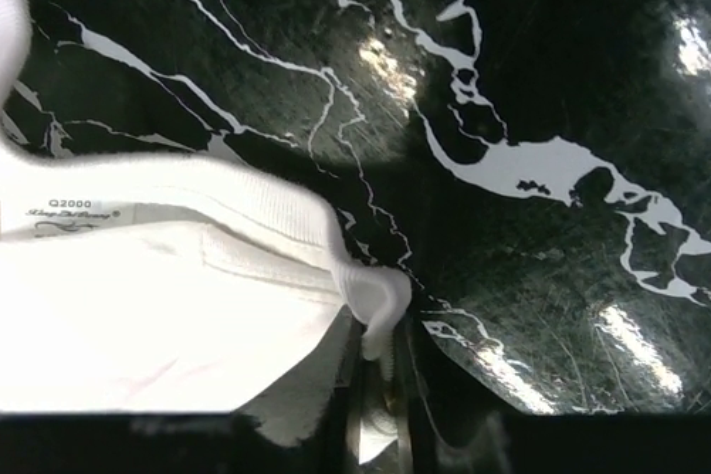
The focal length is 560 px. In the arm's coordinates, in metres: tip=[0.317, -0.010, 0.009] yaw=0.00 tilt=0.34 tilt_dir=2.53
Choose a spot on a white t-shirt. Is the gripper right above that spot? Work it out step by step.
White t-shirt: pixel (213, 270)
Where the gripper would land: (378, 319)
Gap right in the image: about -0.044 m
Gap up in the image: about 0.012 m
Image right, in the arm's axes = (cos(yaw), sin(yaw)) = (cos(0.00), sin(0.00)) = (1.000, 0.000)
Image up, in the arm's axes = (-sin(yaw), cos(yaw)) = (0.000, 1.000)
Move = gap right * image right + gap up * image up = -0.044 * (1.000, 0.000) + 0.012 * (0.000, 1.000) = (-0.044, 0.012) m
New position = tip + move = (0.317, -0.010) + (-0.044, 0.012) = (0.273, 0.002) m
Distance to move = sqrt((-0.044)^2 + 0.012^2) = 0.046 m
Lined up (within 0.02 m)? 0.046 >= 0.02, so no
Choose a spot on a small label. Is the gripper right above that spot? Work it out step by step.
Small label: pixel (36, 219)
Where the gripper would land: (378, 319)
Gap right in the image: about -0.093 m
Gap up in the image: about 0.022 m
Image right, in the arm's axes = (cos(yaw), sin(yaw)) = (cos(0.00), sin(0.00)) = (1.000, 0.000)
Image up, in the arm's axes = (-sin(yaw), cos(yaw)) = (0.000, 1.000)
Move = gap right * image right + gap up * image up = -0.093 * (1.000, 0.000) + 0.022 * (0.000, 1.000) = (-0.093, 0.022) m
New position = tip + move = (0.317, -0.010) + (-0.093, 0.022) = (0.224, 0.012) m
Distance to move = sqrt((-0.093)^2 + 0.022^2) = 0.096 m
Lined up (within 0.02 m)? 0.096 >= 0.02, so no
